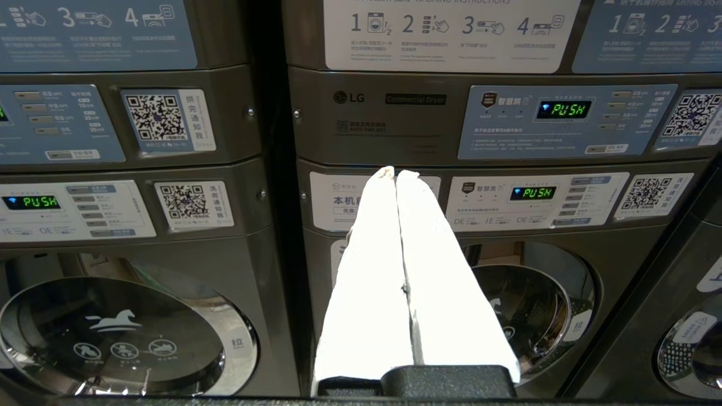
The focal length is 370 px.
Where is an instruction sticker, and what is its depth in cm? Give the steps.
Position in the image: (459, 35)
Edge pixels: (325, 36), (568, 36)
Span in the image = 568 − 325 = 243 px
Real span ≈ 28.3 cm
Distance from the camera = focal length × real span ÷ span in the image = 370 × 28.3 ÷ 243 = 43.1 cm
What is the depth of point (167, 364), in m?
0.807
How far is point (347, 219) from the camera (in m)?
0.585
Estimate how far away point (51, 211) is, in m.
0.534
